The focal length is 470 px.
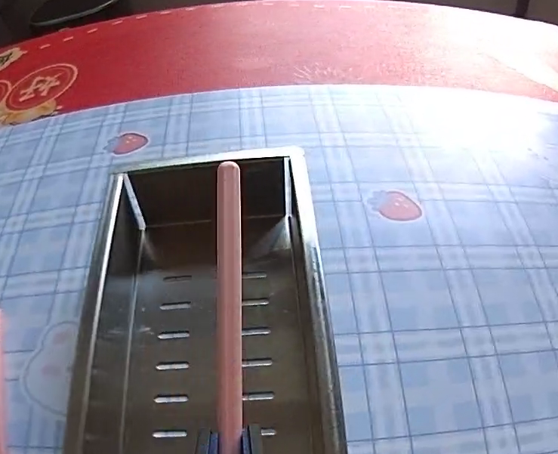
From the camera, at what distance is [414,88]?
0.351m

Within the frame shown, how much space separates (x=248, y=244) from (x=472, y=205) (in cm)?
13.5

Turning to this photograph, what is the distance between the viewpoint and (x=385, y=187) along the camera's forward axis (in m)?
0.271

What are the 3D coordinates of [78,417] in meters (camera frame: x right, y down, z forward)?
(-0.069, 0.063, 0.139)

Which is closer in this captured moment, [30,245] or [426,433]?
[426,433]

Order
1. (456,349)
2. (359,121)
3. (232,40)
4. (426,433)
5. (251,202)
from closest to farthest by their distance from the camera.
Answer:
(426,433), (456,349), (251,202), (359,121), (232,40)

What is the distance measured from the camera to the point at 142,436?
17.2 cm

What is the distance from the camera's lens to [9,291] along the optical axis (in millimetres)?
225

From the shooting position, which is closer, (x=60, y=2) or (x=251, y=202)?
(x=251, y=202)

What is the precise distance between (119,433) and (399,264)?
0.156 m

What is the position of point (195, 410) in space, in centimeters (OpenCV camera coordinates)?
(-3.4, 7.6, 18.0)

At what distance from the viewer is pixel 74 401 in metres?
0.143

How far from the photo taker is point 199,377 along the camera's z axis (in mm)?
191

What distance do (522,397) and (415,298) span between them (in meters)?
0.071

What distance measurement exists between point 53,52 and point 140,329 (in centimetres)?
37.7

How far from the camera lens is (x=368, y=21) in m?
0.443

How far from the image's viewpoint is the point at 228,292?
0.399ft
